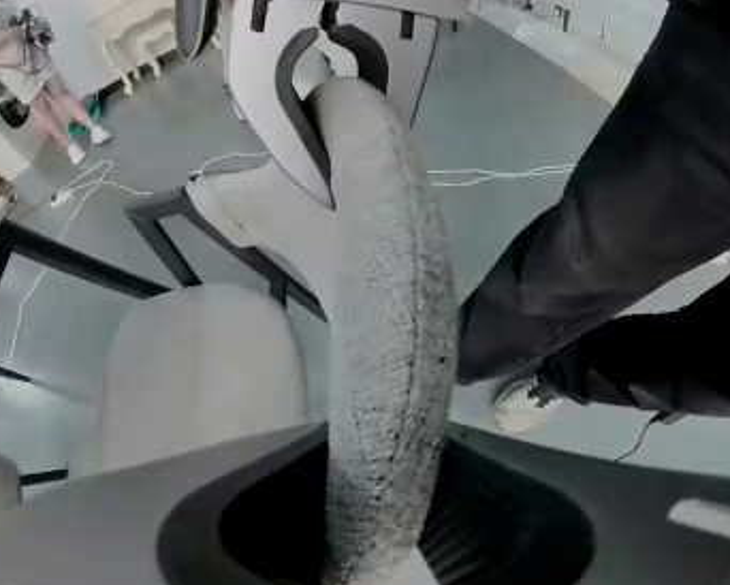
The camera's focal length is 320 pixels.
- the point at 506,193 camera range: 1088 millimeters.
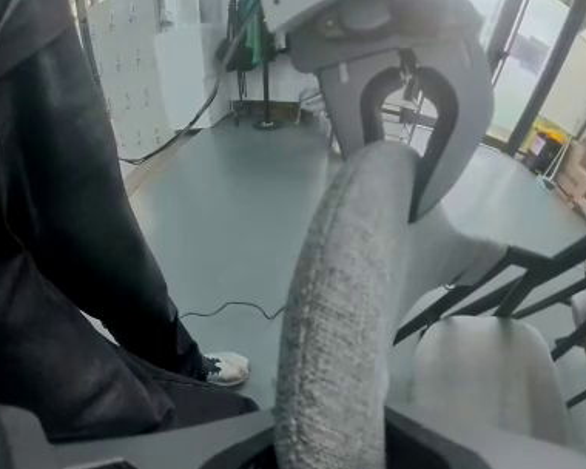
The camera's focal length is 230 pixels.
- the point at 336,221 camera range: 82 millimeters.
